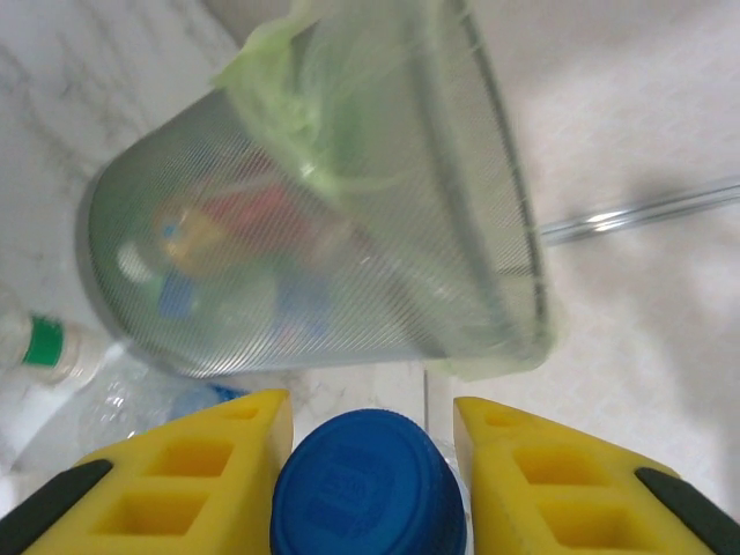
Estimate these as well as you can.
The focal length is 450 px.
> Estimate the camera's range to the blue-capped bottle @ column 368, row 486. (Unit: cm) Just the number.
7.5
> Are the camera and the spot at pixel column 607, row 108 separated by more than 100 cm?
No.
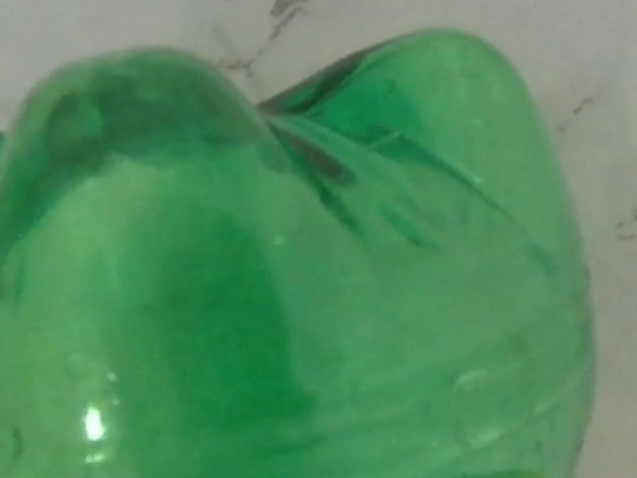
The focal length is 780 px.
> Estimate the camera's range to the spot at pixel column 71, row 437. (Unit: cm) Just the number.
6.1
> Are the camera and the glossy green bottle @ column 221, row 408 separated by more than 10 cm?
No.
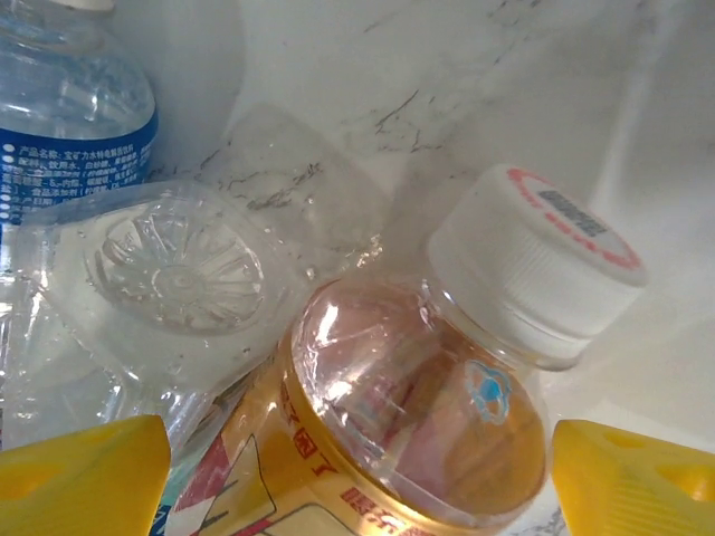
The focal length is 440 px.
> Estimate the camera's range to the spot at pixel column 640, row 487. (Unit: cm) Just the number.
6.6
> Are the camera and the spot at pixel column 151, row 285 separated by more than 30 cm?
No.
